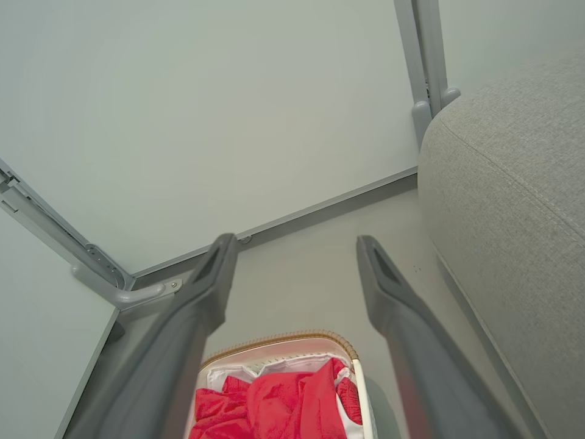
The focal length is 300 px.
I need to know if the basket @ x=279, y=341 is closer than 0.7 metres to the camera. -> yep
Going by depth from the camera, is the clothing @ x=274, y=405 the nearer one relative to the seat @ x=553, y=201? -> nope
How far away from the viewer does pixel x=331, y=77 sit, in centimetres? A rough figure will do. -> Depth: 65 centimetres.
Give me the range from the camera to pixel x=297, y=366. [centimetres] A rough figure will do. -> Roughly 48 centimetres.
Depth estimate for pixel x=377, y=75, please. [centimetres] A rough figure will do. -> Around 65 centimetres.
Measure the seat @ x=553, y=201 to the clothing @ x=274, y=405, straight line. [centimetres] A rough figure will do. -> That's roughly 40 centimetres.
